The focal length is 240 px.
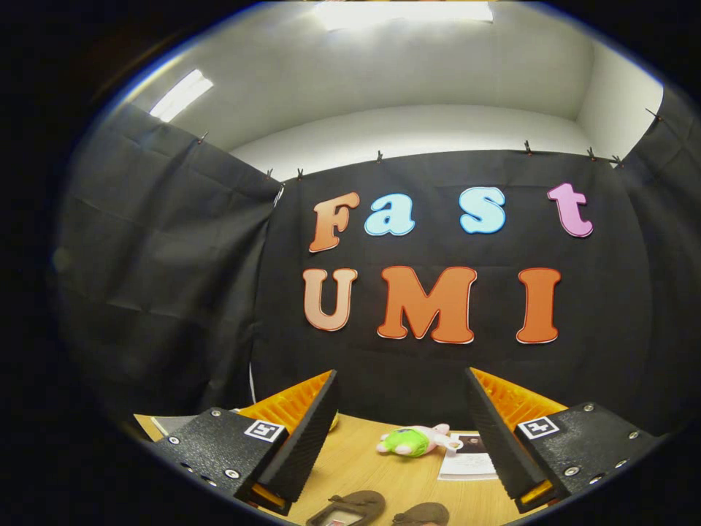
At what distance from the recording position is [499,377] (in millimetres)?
601

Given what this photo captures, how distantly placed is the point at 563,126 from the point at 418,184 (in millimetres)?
1942

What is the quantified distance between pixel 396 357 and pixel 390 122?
2274 millimetres

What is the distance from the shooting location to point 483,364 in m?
0.647

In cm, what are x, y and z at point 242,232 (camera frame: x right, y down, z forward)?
(-63.7, -20.1, 128.4)

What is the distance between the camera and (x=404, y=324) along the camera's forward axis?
84.3 cm

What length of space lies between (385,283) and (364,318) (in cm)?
18.4

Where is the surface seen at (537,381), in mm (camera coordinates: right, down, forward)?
(598, 465, 523)

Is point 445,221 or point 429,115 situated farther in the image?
point 429,115

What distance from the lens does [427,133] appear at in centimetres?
168.2

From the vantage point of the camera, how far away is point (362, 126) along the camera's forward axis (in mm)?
2032

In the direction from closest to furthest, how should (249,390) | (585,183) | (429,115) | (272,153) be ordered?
(585,183) → (249,390) → (429,115) → (272,153)

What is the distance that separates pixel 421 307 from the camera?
2.730 ft

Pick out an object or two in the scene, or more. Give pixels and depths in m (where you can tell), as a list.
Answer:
- table (367, 467)
- white ceiling (425, 73)
- small plush toy (415, 441): 0.398 m

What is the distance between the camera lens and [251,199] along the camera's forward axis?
141.3cm

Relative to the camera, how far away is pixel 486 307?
0.720 meters

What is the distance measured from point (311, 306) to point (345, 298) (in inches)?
7.28

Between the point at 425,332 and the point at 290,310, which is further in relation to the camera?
the point at 290,310
